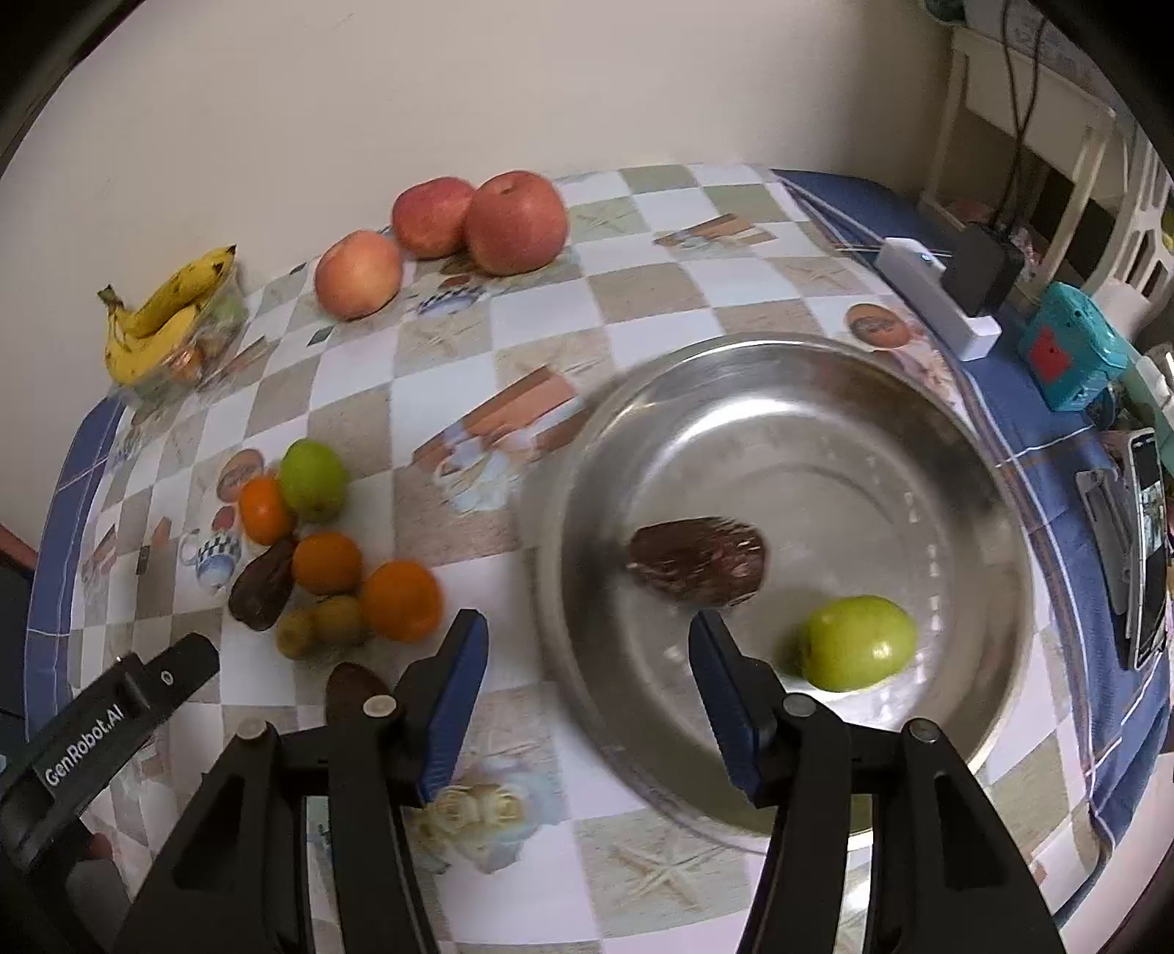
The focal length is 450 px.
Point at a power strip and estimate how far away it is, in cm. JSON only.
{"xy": [935, 293], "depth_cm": 23.0}
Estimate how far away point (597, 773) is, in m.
0.158
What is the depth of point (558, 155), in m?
0.342
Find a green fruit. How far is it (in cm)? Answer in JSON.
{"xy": [857, 642], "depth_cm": 14.3}
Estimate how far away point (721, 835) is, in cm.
11.6
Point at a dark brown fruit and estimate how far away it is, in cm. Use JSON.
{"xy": [697, 561], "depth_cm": 16.3}
